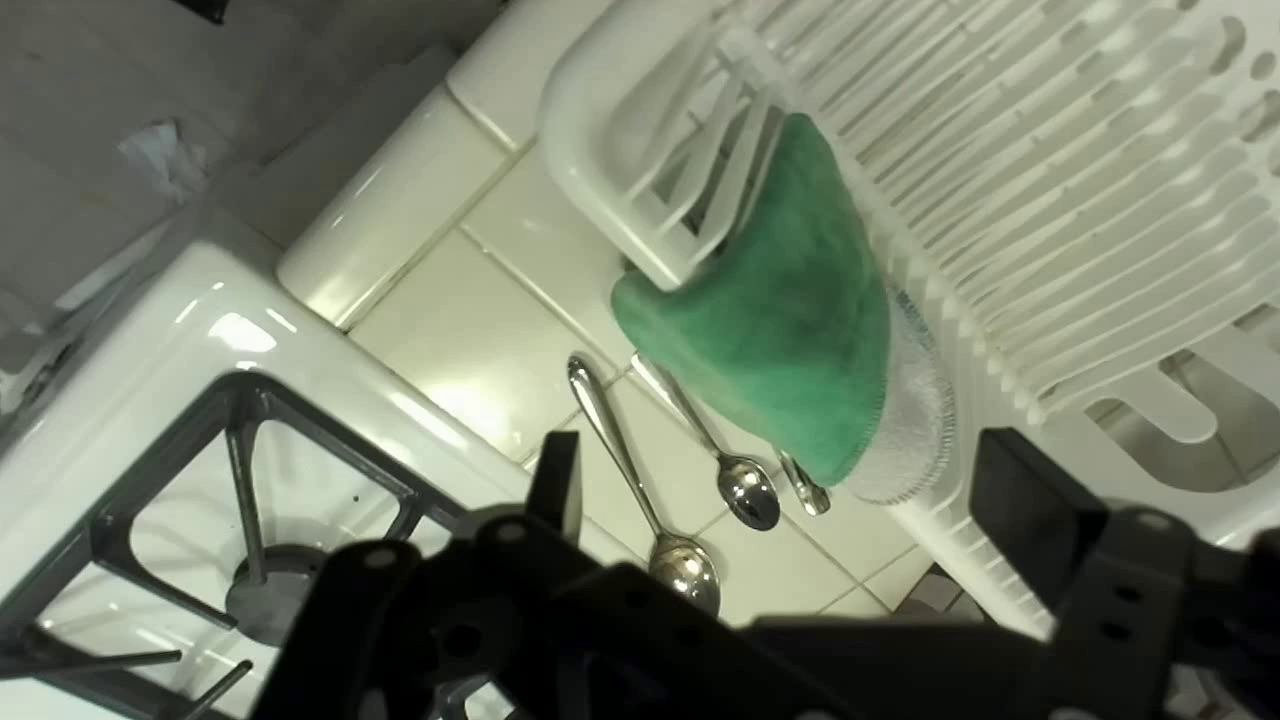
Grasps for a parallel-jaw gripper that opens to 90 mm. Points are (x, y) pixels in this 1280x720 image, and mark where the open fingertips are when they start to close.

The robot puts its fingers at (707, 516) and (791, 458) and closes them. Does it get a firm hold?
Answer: Yes

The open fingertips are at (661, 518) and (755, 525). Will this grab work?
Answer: No

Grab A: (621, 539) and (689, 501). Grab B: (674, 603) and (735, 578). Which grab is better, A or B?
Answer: A

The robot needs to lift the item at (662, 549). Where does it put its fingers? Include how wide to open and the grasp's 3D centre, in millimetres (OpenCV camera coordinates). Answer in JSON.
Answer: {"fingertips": [[618, 501], [664, 479]], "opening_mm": 29, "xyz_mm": [-2, 71, 415]}

